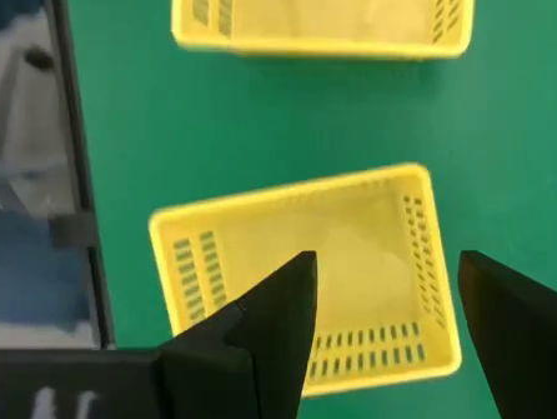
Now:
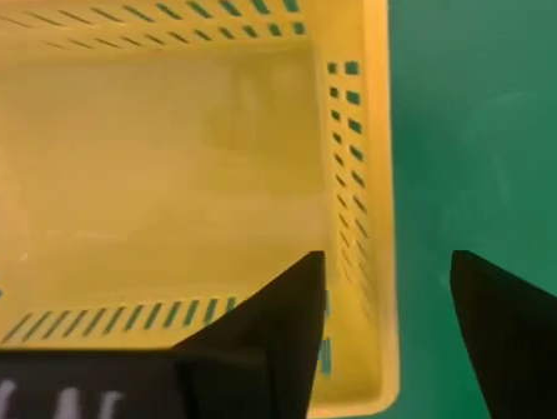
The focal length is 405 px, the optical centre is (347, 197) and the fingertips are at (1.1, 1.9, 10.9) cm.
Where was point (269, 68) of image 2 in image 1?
[372, 201]
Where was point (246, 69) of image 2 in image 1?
[358, 204]
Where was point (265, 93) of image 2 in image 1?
[371, 214]
